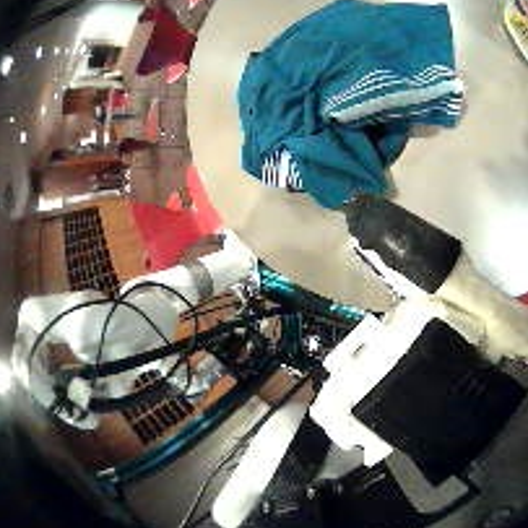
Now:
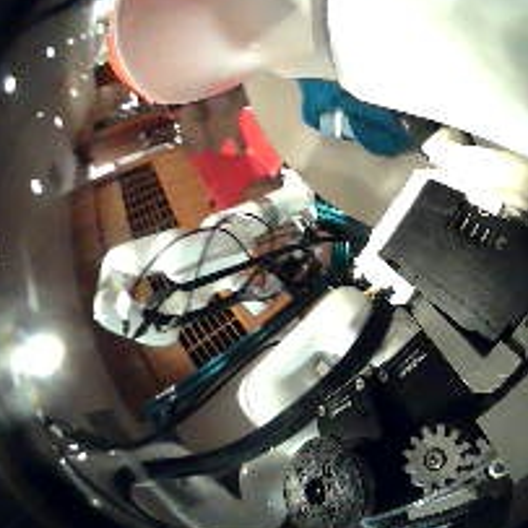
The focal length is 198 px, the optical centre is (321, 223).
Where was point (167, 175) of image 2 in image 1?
[111, 224]
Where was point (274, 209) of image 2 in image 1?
[207, 278]
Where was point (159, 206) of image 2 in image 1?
[99, 258]
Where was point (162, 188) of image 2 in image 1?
[104, 238]
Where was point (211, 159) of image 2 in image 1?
[155, 214]
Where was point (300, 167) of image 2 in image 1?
[239, 226]
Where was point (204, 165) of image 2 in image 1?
[146, 219]
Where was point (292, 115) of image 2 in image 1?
[233, 163]
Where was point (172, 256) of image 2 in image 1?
[76, 326]
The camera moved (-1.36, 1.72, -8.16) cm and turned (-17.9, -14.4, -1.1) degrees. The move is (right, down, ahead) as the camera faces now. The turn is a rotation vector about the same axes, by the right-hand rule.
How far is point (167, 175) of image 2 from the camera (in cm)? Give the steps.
In image 1: (111, 224)
Lens distortion: too large to triangulate
Depth ≈ 320.9 cm
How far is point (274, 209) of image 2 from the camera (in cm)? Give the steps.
In image 1: (207, 278)
Lens distortion: too large to triangulate
Depth ≈ 55.4 cm
